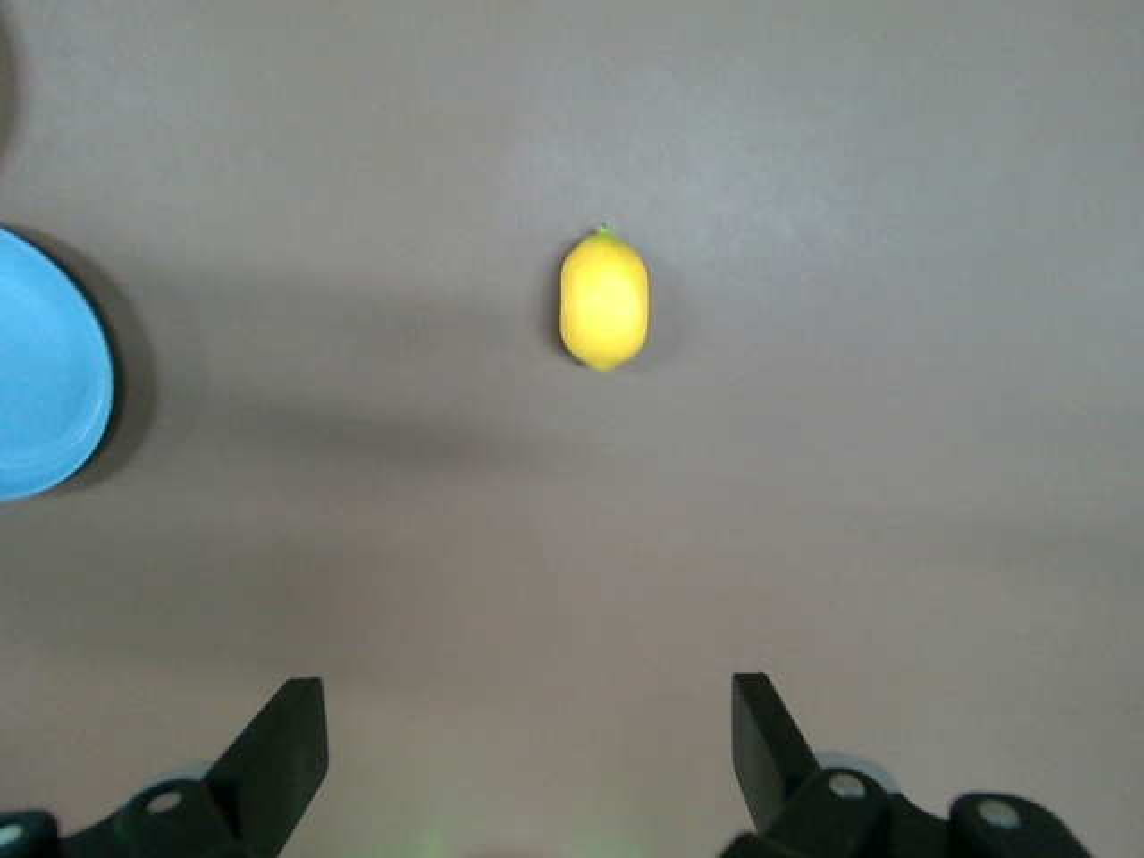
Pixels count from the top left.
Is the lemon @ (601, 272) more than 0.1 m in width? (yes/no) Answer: No.
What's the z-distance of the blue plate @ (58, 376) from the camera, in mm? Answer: Close to 484 mm.
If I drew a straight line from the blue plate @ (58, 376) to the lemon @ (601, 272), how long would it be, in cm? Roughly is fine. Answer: About 39 cm apart.
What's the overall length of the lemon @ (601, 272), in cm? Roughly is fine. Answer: It's 9 cm long.
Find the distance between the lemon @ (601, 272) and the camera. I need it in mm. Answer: 425 mm from the camera.
